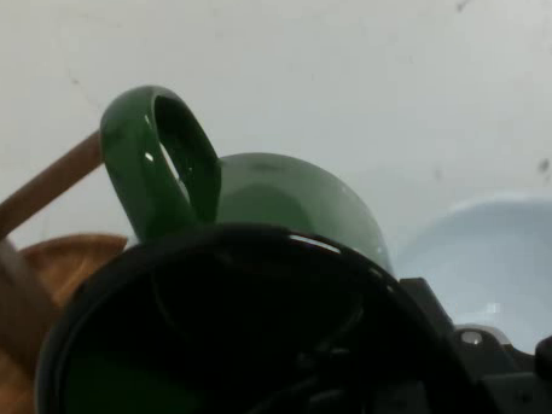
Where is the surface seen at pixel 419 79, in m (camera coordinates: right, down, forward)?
(0.093, -0.083, 0.476)

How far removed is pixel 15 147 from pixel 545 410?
0.396 metres

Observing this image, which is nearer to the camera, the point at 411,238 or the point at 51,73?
the point at 411,238

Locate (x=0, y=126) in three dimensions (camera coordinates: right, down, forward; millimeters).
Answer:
(-170, -50, 458)

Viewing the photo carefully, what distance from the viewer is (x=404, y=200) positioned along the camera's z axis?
0.423 metres

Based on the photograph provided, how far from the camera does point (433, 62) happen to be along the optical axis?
48.4 cm

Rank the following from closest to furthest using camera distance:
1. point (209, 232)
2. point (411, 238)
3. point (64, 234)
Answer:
1. point (209, 232)
2. point (411, 238)
3. point (64, 234)

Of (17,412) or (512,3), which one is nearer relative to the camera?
(17,412)

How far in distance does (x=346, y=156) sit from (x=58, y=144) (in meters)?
0.175

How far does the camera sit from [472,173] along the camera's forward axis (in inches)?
17.05

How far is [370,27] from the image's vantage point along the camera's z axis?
0.503 meters

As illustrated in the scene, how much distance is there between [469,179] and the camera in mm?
431

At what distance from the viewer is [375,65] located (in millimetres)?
483

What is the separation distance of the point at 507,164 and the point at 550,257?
0.324 ft

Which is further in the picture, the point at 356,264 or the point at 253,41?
the point at 253,41

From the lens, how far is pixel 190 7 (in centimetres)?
51.6

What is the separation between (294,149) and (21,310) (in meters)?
0.218

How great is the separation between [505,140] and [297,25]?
16.1cm

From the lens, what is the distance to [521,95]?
1.529 ft

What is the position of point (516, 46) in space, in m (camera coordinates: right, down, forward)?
(0.159, -0.106, 0.490)

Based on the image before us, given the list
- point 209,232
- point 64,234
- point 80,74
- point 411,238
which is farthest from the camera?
point 80,74

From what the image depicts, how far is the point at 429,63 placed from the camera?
48.3cm

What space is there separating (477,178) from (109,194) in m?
0.216
